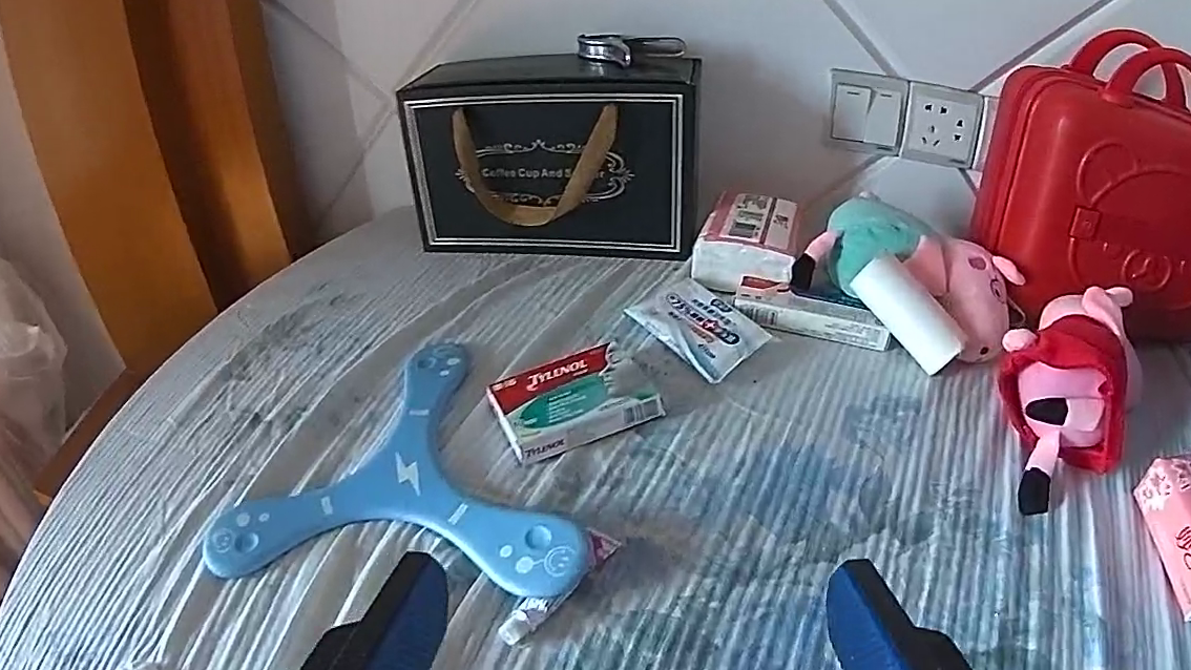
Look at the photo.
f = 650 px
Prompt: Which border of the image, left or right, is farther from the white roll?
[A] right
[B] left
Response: [B]

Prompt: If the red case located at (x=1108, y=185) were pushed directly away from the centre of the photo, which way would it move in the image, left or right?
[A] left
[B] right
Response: [B]

